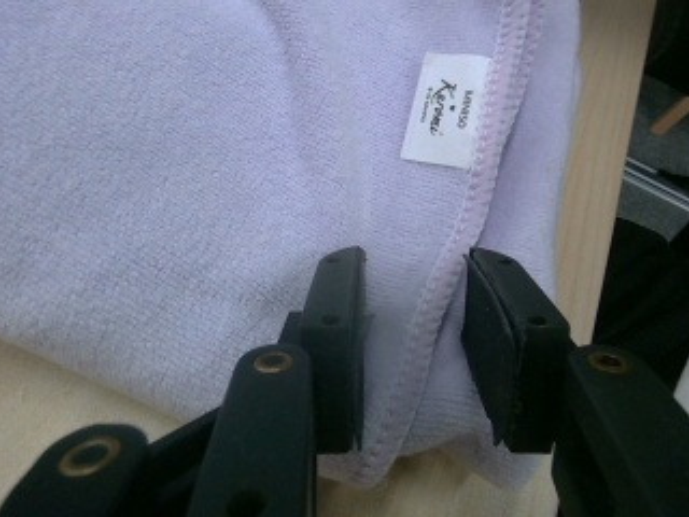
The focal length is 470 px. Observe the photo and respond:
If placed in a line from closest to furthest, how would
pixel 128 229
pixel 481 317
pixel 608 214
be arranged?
pixel 481 317, pixel 128 229, pixel 608 214

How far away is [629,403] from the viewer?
5.8cm

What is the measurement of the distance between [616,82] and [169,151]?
193mm

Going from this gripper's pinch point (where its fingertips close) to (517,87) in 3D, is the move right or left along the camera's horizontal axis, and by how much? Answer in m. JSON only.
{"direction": "right", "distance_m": 0.028}

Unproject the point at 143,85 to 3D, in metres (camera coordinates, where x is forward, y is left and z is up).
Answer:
(0.127, 0.053, 0.046)

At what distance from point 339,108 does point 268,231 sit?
0.041 meters

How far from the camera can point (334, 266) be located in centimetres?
9.5

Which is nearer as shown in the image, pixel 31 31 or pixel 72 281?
pixel 72 281

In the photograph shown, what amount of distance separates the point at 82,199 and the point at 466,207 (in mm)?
89

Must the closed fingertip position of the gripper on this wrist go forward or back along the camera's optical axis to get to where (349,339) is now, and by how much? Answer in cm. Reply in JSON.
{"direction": "back", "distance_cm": 3.8}

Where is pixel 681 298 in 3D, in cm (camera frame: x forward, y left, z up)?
(21.8, -16.5, -2.0)

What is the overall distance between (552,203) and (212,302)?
8.7 cm

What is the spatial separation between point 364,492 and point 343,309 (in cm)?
6.5

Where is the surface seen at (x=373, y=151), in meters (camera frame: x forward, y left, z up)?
(0.124, -0.008, 0.028)

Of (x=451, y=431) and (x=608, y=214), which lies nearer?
(x=451, y=431)

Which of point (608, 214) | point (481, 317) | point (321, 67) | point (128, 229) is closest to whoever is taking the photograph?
point (481, 317)

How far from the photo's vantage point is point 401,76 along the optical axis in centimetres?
13.3

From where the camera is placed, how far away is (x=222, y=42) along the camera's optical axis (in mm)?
138

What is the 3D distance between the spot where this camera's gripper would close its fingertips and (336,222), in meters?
0.024

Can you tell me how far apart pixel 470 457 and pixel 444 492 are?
0.034m

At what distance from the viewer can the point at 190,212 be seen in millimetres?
115

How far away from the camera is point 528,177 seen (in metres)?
0.115

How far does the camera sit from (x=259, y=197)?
0.388 ft

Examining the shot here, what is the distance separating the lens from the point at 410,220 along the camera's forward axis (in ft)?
0.361

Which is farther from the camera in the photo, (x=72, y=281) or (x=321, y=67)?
(x=321, y=67)

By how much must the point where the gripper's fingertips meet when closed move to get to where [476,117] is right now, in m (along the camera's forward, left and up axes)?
(0.002, -0.017, 0.043)

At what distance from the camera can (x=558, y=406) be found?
0.075 meters
